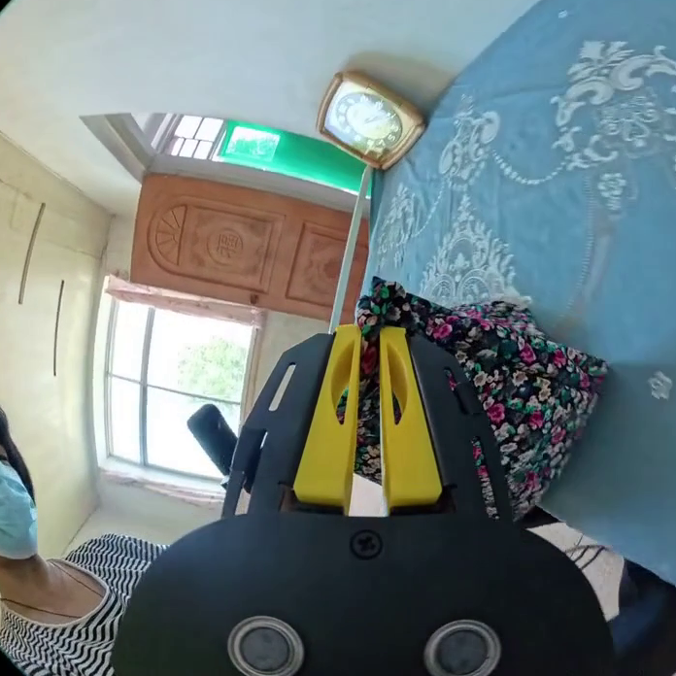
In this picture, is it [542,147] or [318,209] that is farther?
[318,209]

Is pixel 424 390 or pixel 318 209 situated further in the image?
pixel 318 209

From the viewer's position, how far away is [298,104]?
0.878m

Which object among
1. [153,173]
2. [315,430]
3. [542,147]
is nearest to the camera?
[315,430]

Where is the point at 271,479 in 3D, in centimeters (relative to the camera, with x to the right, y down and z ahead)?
(-1.7, 3.5, 6.3)

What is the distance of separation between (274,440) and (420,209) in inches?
32.00

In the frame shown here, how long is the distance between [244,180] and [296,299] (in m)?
0.987

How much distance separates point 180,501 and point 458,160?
4.271m

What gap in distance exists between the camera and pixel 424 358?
95 mm

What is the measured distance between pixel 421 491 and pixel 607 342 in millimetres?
318

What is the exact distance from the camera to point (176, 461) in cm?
315.7

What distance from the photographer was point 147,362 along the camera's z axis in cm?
283.6

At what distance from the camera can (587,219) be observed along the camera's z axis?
24.1 centimetres

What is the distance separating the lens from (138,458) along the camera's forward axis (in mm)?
3013

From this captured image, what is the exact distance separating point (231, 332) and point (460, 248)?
279.9 centimetres

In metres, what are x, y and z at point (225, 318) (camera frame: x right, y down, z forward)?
(-1.168, -0.205, 2.744)

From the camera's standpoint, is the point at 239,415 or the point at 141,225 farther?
the point at 239,415

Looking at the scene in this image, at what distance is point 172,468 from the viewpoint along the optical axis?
3.170 meters

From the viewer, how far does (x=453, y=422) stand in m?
0.074

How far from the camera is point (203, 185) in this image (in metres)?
1.726

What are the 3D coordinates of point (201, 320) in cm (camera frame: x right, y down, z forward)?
(-150.5, -19.7, 284.5)

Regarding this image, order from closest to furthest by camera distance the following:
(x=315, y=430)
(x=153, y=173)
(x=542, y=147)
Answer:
(x=315, y=430) < (x=542, y=147) < (x=153, y=173)

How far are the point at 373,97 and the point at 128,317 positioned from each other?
3.266m
